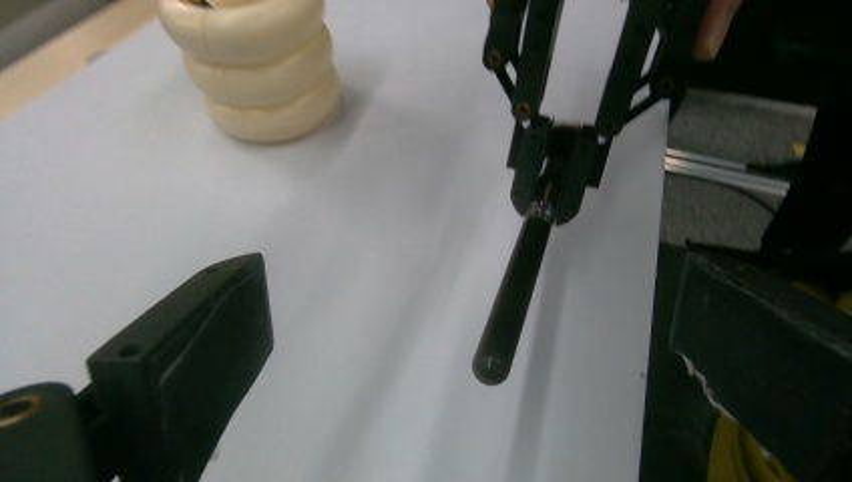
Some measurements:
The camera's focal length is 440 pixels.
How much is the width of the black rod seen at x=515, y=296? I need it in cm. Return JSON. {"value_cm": 1.1}
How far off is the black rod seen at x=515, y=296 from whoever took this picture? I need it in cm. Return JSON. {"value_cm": 15.0}
